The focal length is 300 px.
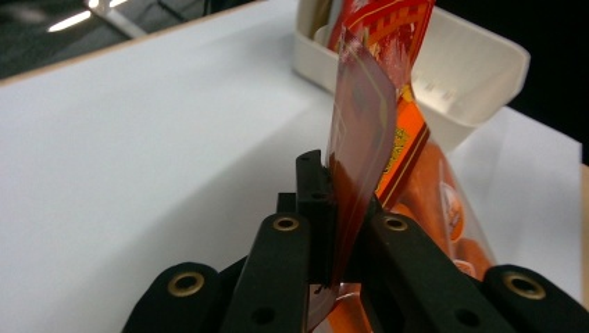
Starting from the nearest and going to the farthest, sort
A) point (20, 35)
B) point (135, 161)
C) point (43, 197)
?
point (43, 197) → point (135, 161) → point (20, 35)

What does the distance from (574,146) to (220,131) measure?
18.03 inches

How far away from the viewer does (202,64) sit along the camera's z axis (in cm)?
34.5

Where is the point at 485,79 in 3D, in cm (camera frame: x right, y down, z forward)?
(23.1, -10.6, 36.2)

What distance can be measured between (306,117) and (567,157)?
0.342 m

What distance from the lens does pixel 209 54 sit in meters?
0.359

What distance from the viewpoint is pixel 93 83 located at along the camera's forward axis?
28.9cm

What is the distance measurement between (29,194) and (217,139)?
140 mm

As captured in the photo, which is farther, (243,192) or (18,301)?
(243,192)

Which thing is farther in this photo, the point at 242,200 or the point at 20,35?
the point at 20,35

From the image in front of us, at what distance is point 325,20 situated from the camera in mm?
342

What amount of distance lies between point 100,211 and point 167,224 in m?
0.046

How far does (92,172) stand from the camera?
0.228 m

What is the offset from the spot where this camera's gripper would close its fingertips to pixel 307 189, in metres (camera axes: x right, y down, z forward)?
(-0.006, -0.001, -0.027)

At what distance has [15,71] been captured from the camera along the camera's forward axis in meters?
1.141

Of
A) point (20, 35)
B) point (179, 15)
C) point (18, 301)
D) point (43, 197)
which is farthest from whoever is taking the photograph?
point (179, 15)

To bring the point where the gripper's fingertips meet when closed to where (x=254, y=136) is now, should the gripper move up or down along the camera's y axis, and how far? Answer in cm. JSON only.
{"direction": "up", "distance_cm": 3.6}

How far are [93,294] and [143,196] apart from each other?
0.072 metres

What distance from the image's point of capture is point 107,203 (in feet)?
0.705

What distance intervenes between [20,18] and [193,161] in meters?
1.707

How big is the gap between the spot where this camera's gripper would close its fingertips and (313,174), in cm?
1.8

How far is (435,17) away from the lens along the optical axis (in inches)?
14.17

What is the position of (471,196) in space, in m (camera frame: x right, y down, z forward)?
(0.176, 0.029, 0.298)

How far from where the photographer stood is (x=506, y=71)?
33.5 centimetres

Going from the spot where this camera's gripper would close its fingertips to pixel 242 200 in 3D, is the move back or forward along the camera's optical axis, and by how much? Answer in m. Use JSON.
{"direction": "forward", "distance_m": 0.127}

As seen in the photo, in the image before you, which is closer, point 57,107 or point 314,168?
point 314,168

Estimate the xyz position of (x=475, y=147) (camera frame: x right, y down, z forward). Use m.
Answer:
(0.212, -0.023, 0.352)
